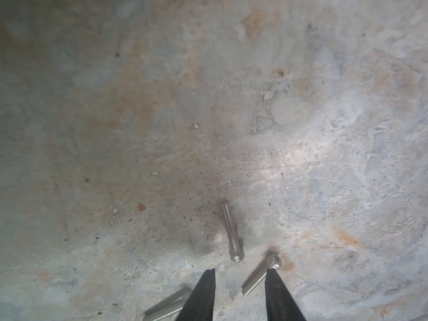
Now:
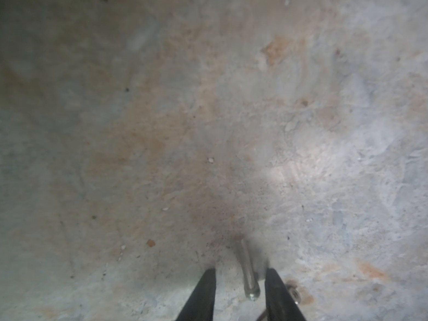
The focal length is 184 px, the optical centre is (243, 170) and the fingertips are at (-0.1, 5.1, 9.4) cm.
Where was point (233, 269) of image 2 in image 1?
[219, 234]
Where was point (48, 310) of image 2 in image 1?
[43, 273]
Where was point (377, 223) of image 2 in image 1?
[350, 192]
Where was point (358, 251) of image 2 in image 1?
[334, 218]
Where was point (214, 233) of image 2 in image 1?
[200, 198]
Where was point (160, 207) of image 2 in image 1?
[150, 171]
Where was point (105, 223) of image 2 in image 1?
[97, 186]
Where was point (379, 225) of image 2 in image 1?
[352, 193]
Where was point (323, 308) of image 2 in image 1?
[303, 274]
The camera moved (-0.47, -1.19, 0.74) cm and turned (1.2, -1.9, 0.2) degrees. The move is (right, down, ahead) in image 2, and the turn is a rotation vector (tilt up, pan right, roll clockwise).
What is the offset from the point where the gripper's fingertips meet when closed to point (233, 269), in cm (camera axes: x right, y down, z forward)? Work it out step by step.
In image 1: (219, 234)
Lens distortion: small
Without the rotation = (219, 234) rotated by (-1.2, 1.9, -0.2) degrees = (225, 238)
Shift in y = 238 − 269 = -31 px
Pixels from centre = 238 − 170 = 68 px
Depth = (focal length × move down − pixels from centre × move ahead) ÷ shift = (184 × (-1.19) − 68 × 0.74) ÷ (-31) = (-218.96 − 50.32) ÷ (-31) = -269.28 ÷ (-31) = 8.7 cm
Right of the camera ≈ -0.4 cm
Down from the camera ≈ 4.3 cm
Offset = (right, down, depth) − fingertips = (-0.4, 4.3, 8.7) − (-0.1, 5.1, 9.4) = (-0.3, -0.8, -0.7) cm
Between the fingers? yes
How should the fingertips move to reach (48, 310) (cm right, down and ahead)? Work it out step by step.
In image 1: (43, 273)
Lens distortion: small
Without the rotation = (43, 273) rotated by (-1.2, 1.9, -0.2) degrees = (54, 275)
Shift in y = 275 − 310 = -35 px
Pixels from centre = 275 − 170 = 105 px
Depth = (focal length × move down − pixels from centre × move ahead) ÷ shift = (184 × (-1.19) − 105 × 0.74) ÷ (-35) = (-218.96 − 77.7) ÷ (-35) = -296.66 ÷ (-35) = 8.5 cm
Right of the camera ≈ -9.1 cm
Down from the camera ≈ 6.1 cm
Offset = (right, down, depth) − fingertips = (-9.1, 6.1, 8.5) − (-0.1, 5.1, 9.4) = (-9.0, 1.0, -0.9) cm
Between the fingers? no
